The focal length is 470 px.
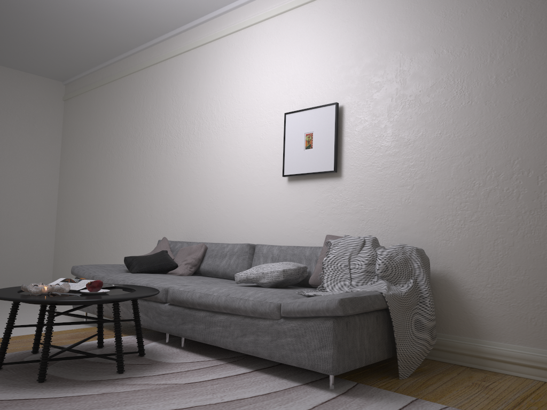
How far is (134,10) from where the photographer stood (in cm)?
509

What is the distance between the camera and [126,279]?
3801 millimetres

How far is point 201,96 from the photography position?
5.17m

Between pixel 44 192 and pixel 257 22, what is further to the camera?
pixel 44 192

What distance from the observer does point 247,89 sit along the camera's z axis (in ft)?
15.4

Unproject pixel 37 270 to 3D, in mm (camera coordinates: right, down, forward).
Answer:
(-3860, 984, 7171)

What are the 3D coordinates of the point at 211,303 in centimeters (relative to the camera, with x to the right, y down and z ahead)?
(-51, 62, 300)

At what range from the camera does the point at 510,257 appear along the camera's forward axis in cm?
295

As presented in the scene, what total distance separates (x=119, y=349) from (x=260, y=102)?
270 centimetres

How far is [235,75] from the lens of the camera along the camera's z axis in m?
4.82

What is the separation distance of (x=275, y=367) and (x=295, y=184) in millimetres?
1749

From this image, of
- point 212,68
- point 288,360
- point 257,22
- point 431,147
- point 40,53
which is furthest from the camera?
point 40,53

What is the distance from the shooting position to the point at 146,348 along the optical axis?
3.25m

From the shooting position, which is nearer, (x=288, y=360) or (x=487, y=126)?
(x=288, y=360)

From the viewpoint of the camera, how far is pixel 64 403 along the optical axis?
2145mm

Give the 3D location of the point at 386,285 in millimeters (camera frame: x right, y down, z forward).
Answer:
(558, 477, 2806)

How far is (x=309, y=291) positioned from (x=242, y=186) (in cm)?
189

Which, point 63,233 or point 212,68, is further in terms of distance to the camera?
point 63,233

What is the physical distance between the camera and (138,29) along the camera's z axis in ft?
18.1

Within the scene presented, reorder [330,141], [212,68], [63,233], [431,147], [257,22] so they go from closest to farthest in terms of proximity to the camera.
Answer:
[431,147] < [330,141] < [257,22] < [212,68] < [63,233]

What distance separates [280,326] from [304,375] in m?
0.34

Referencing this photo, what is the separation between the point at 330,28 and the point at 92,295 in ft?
9.31

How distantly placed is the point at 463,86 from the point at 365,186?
3.31 ft
